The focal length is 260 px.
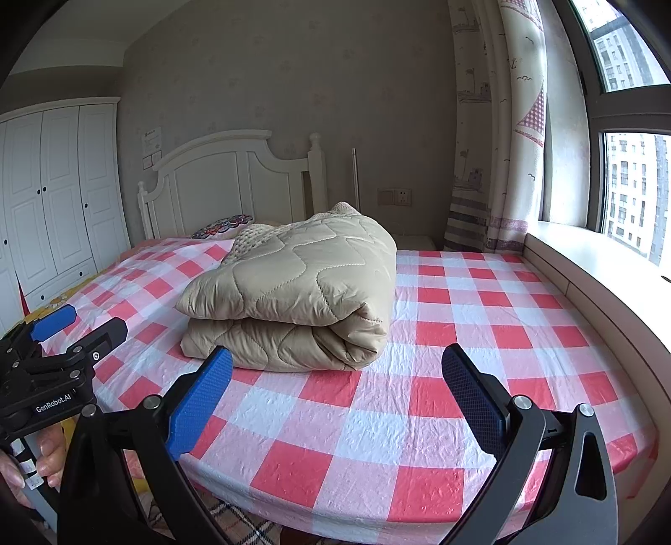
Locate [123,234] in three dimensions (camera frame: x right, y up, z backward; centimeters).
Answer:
(-195.2, 37.9, -173.7)

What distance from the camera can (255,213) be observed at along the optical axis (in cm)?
138.2

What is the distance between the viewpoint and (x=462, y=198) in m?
0.917

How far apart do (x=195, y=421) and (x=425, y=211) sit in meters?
1.306

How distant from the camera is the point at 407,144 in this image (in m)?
1.111

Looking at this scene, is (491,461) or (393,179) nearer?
(491,461)

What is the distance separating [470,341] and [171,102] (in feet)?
6.922

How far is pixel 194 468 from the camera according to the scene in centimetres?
14.8

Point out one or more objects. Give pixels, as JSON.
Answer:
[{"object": "window sill", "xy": [608, 273]}]

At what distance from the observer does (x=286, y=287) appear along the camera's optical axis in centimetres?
23.2

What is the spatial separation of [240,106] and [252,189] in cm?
52.6

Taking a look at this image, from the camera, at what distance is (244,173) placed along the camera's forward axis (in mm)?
1307

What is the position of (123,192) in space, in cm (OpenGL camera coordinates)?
(-191.7, 75.1, -161.8)

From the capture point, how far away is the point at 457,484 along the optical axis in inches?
5.07

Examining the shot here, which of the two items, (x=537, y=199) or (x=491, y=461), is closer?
(x=491, y=461)

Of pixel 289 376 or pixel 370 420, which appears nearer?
pixel 370 420

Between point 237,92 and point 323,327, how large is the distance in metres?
1.554

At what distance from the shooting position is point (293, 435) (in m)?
0.188
